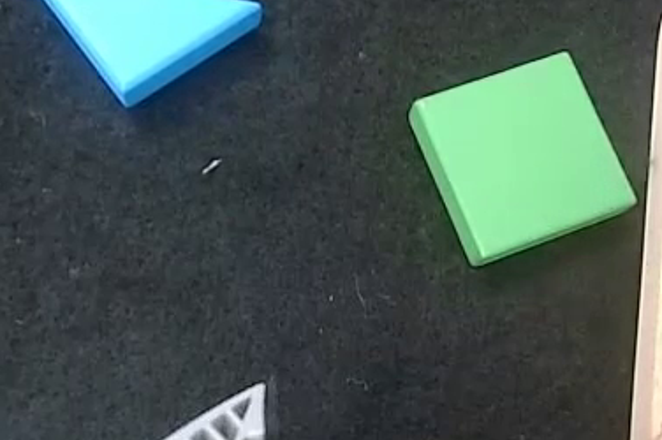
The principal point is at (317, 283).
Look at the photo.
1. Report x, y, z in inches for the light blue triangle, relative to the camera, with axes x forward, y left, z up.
(6.3, 1.3, 2.0)
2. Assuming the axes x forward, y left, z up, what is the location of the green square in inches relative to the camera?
(6.3, -1.6, 1.0)
